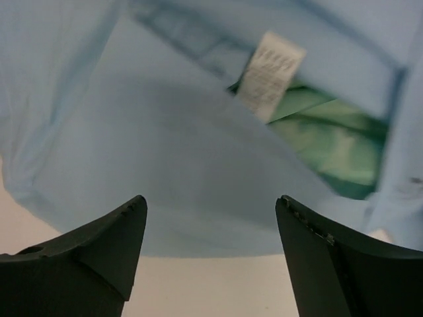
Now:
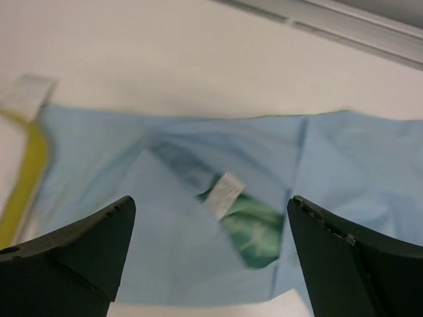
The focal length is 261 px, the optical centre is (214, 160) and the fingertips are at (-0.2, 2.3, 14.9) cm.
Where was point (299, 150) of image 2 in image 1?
out of view
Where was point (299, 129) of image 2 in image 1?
out of view
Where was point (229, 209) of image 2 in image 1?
[280, 102]
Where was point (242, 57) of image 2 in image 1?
out of view
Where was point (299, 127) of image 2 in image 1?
out of view
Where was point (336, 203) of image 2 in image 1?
out of view
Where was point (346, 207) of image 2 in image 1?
out of view
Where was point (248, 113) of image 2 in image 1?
out of view
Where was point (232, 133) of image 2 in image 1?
out of view
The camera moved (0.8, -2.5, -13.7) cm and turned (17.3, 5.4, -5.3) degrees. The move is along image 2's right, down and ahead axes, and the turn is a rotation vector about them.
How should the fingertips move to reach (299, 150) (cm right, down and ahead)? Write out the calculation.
In image 1: out of view, so can't triangulate
Depth by eye ≈ 34.0 cm
Right of the camera = (x - centre x) * depth / focal length = (299 - 214) * 34.0 / 261 = 11.1 cm
Down from the camera = (y - centre y) * depth / focal length = (150 - 160) * 34.0 / 261 = -1.3 cm
Offset = (right, down, depth) - fingertips = (11.1, -1.3, 34.0) - (-0.2, 2.3, 14.9) = (11.3, -3.6, 19.1) cm
Would closing now pinch that exact spot? no
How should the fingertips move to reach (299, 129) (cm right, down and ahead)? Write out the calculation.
In image 1: out of view, so can't triangulate
Depth by eye ≈ 33.7 cm
Right of the camera = (x - centre x) * depth / focal length = (299 - 214) * 33.7 / 261 = 11.0 cm
Down from the camera = (y - centre y) * depth / focal length = (129 - 160) * 33.7 / 261 = -4.0 cm
Offset = (right, down, depth) - fingertips = (11.0, -4.0, 33.7) - (-0.2, 2.3, 14.9) = (11.2, -6.3, 18.8) cm
Would closing now pinch that exact spot? no
